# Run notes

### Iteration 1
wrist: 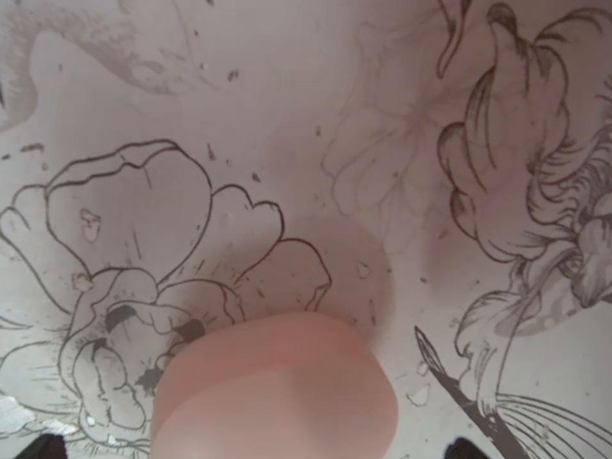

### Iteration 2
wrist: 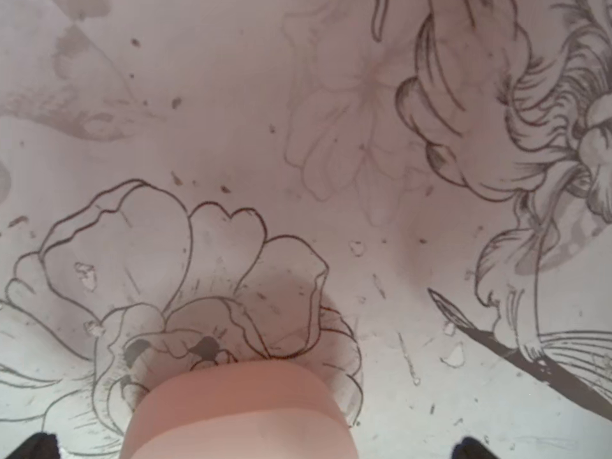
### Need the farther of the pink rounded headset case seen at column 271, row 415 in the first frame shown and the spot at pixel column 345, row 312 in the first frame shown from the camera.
spot at pixel column 345, row 312 in the first frame shown

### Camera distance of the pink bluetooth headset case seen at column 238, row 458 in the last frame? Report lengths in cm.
9.8

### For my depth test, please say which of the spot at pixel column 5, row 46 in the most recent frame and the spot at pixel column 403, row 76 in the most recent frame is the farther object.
spot at pixel column 403, row 76 in the most recent frame

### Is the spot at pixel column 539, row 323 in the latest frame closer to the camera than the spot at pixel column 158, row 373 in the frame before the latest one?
No.

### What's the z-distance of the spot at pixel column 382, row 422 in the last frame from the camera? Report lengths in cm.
13.9

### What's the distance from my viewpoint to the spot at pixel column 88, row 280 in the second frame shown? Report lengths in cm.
10.3

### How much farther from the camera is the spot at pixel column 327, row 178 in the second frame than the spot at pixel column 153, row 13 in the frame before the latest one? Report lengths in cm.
2.7

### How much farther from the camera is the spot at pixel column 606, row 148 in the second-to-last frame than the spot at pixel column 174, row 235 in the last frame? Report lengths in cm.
2.4

